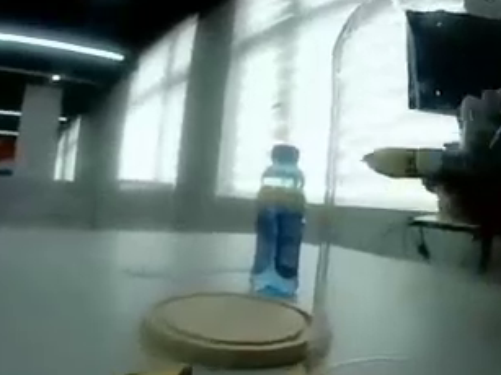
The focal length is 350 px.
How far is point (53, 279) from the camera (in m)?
0.471
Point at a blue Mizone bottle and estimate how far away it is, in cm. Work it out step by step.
Position in the image: (281, 196)
Edge pixels: (257, 218), (304, 223)
Span in the image = sqrt((304 - 257)^2 + (223 - 218)^2) = 47 px
Physical span ≈ 6.6 cm
Depth = focal length * physical span / span in the image = 350 * 6.6 / 47 = 49.1 cm
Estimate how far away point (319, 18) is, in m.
1.857
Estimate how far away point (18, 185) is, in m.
0.978
